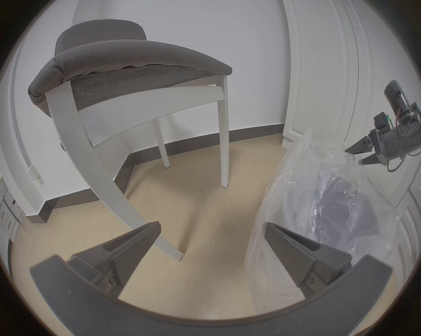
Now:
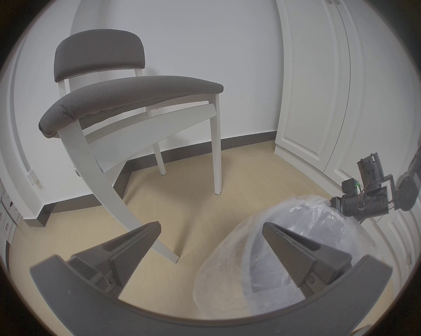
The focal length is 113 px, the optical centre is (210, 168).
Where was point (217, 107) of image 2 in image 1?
[225, 90]
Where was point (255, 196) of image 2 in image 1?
[264, 189]
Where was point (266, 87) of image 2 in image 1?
[273, 78]
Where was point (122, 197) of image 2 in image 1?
[124, 192]
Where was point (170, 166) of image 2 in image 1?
[174, 159]
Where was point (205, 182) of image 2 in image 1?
[211, 175]
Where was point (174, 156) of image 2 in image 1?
[179, 149]
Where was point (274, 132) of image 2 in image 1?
[282, 125]
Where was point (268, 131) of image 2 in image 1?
[275, 124]
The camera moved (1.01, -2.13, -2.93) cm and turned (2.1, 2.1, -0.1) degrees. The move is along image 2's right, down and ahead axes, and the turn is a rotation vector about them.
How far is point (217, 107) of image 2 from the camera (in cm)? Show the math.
Same point in image 1: (225, 90)
Lens distortion: too large to triangulate
Depth by eye ≈ 31.3 cm
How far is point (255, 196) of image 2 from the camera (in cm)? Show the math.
Same point in image 1: (264, 189)
Lens distortion: small
Corrected for the turn = (264, 189) rotated by (-2.1, -2.1, 0.1) degrees = (259, 193)
Shift in x = 259 − 255 = 4 px, too small to triangulate
Depth by eye ≈ 50.0 cm
